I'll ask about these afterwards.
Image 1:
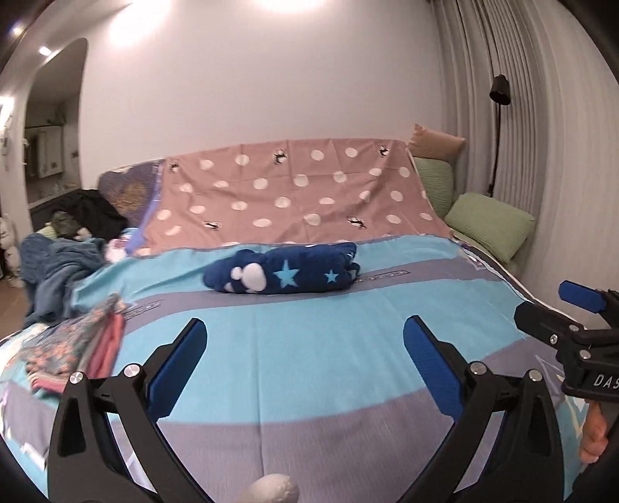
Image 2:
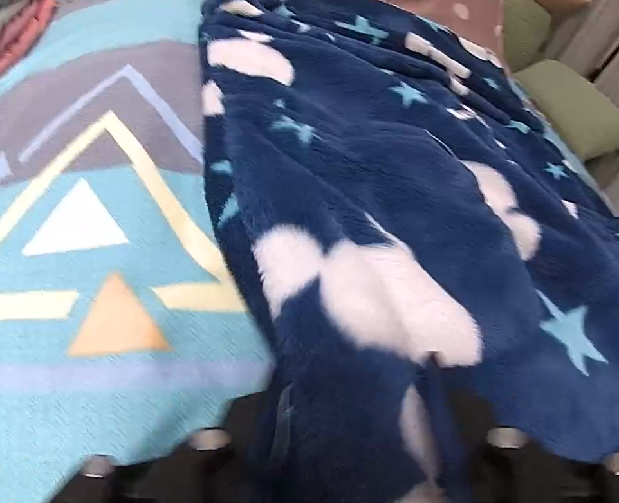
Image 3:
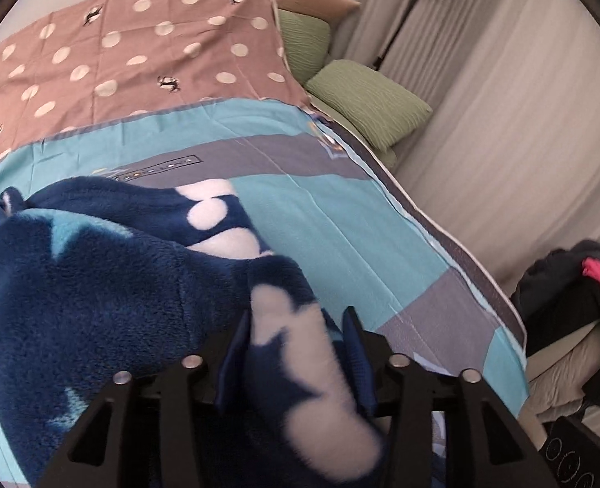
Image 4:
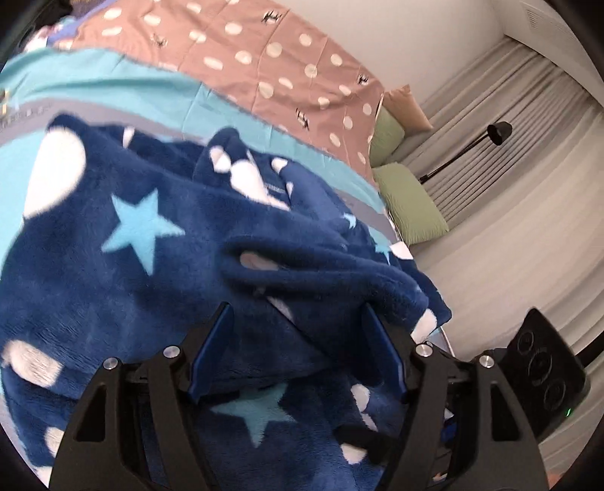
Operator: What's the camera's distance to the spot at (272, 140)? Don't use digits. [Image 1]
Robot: One hundred twenty-two centimetres
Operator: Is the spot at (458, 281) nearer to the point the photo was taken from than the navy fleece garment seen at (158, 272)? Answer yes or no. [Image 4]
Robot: No
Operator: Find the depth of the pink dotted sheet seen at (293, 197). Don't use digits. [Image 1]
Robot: One hundred nine centimetres
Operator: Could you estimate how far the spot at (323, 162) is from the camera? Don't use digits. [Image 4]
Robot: Seventy-four centimetres
